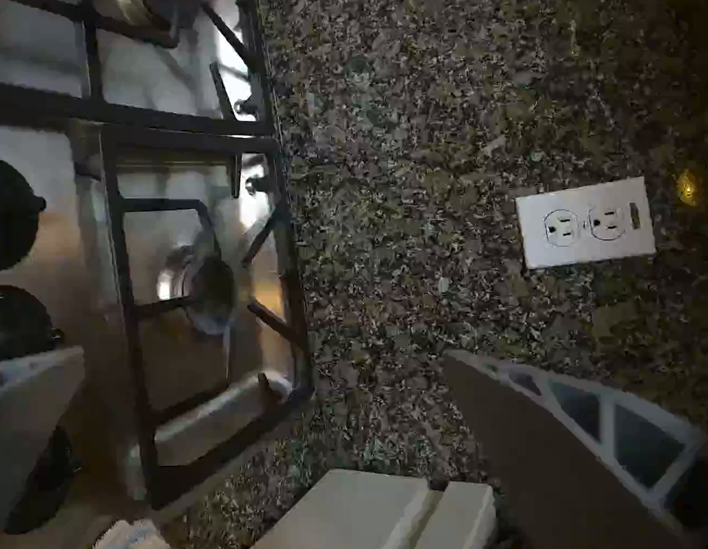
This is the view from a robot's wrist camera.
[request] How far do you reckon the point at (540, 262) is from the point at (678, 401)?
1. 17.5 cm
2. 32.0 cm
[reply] 1. 17.5 cm
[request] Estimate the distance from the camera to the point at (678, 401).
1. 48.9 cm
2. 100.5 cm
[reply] 1. 48.9 cm
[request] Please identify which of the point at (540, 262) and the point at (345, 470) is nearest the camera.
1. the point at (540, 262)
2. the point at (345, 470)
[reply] 1. the point at (540, 262)
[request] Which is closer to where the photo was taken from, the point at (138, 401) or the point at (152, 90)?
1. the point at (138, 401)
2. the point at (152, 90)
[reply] 1. the point at (138, 401)
